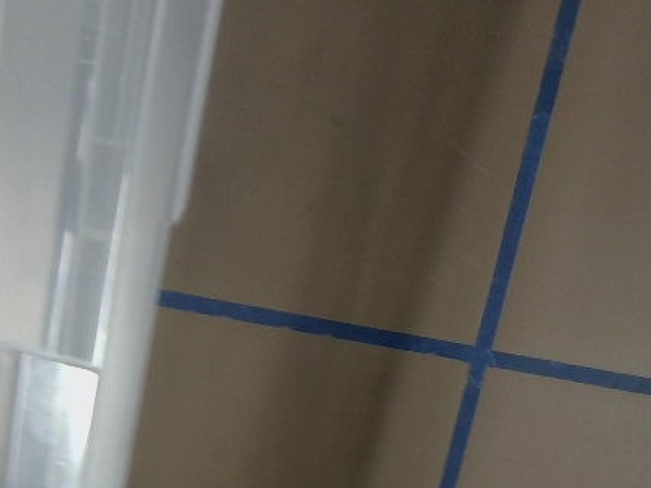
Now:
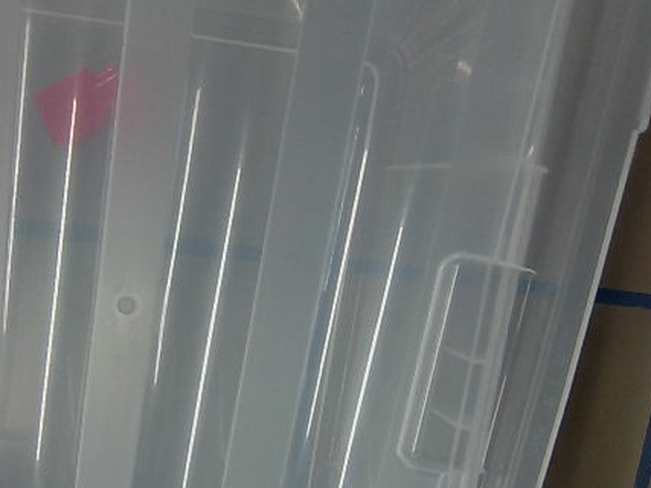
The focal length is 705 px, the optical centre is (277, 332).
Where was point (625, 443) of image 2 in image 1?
out of view
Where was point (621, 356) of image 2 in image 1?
[410, 405]
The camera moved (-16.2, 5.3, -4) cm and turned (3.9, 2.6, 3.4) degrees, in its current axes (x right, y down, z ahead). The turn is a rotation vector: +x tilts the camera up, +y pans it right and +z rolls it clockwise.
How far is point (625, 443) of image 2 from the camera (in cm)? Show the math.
Same point in image 1: out of view, so can't triangulate
Estimated depth ≈ 47.4 cm
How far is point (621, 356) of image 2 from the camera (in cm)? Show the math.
Same point in image 1: (410, 405)
Lens distortion: small
With the camera's turn undone = (410, 405) rotated by (-3.9, -2.6, -3.4) degrees = (384, 446)
Shift in x = 384 − 621 = -237 px
Pixels from centre = 384 − 277 = 107 px
Depth = (focal length × move right − pixels from centre × move ahead) ÷ shift = (705 × (-16.2) − 107 × (-4)) ÷ (-237) = (-11421 − (-428)) ÷ (-237) = -10993 ÷ (-237) = 46.4 cm
